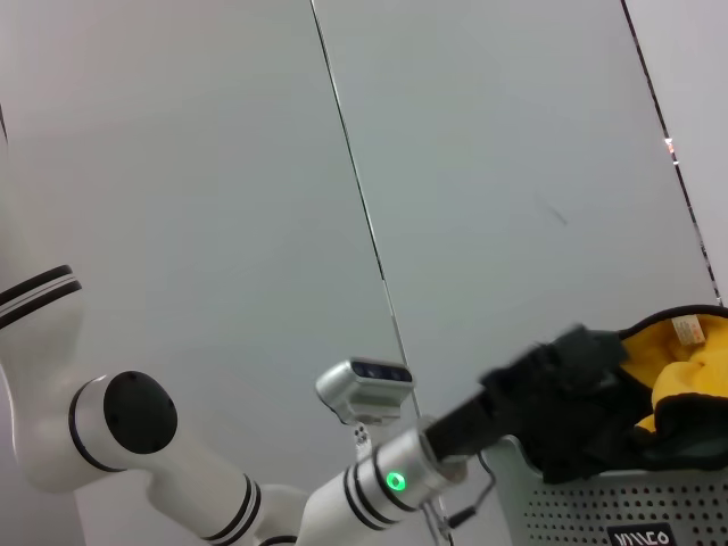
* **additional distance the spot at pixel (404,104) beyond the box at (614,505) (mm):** 258
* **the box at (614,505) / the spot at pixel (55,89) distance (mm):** 756
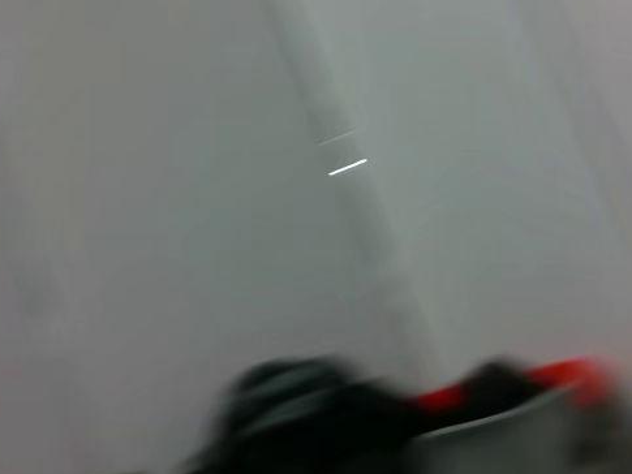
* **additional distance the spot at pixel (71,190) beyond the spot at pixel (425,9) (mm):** 167
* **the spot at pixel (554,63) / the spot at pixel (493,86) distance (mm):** 55
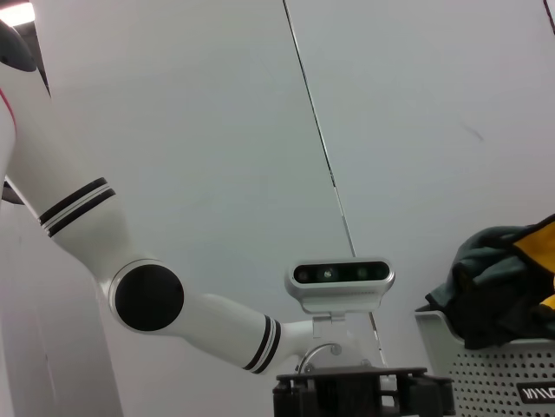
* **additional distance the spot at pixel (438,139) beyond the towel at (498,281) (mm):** 178
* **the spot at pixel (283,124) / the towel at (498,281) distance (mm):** 387
